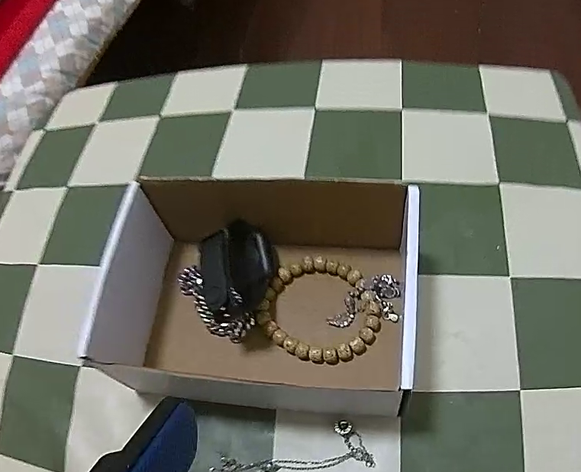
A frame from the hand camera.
<question>What distance is the spot at pixel (353, 335) from the camera at? Measure in cm. Roughly is fine. Digits only.</question>
<answer>30</answer>
<question>Find out if the spot at pixel (472, 463) is farther than 60 cm from the camera</question>
<answer>no</answer>
<question>More than 30 cm between the camera and the spot at pixel (24, 112)?</question>
<answer>yes</answer>
<question>Estimate the camera's range to the spot at pixel (450, 69). Measure in cm. Roughly is fine. Digits only.</question>
<answer>42</answer>
